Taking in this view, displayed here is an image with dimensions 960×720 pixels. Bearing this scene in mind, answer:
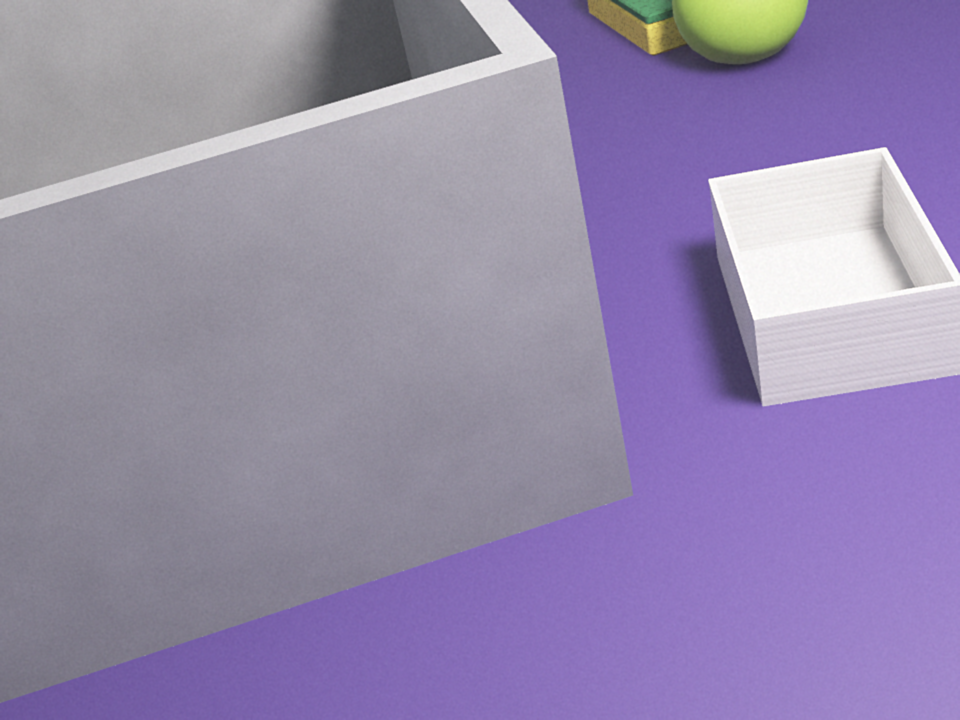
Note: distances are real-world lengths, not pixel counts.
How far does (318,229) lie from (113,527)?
0.12m

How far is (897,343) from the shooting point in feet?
1.65

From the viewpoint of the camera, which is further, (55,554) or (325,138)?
(55,554)

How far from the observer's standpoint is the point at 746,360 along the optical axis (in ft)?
1.79

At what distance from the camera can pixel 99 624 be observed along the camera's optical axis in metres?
0.46

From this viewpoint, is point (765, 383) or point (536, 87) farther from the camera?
point (765, 383)

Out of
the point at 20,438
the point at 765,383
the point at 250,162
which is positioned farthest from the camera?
the point at 765,383

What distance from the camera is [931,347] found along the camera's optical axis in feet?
1.66

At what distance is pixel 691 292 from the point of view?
59.2 cm

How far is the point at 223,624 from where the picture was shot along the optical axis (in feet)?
1.56

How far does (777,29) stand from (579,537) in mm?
370

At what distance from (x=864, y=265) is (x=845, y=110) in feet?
0.50

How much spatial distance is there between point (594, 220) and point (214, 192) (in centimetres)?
29.7

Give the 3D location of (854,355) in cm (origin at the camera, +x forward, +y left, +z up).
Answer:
(50.7, -13.8, 0.2)

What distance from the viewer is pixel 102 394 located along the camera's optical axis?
418 mm

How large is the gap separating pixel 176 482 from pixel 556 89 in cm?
17.3

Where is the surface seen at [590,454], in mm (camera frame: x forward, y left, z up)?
(478, -39, -33)

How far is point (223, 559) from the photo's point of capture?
18.20 inches

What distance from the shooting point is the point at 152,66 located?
62.0 cm

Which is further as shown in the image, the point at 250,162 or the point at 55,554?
the point at 55,554

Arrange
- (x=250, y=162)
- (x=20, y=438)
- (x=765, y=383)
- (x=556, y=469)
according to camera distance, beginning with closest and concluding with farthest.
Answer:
1. (x=250, y=162)
2. (x=20, y=438)
3. (x=556, y=469)
4. (x=765, y=383)

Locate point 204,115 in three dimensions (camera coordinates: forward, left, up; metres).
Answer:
(0.638, 0.128, 0.114)

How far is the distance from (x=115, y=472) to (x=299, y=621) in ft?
0.28
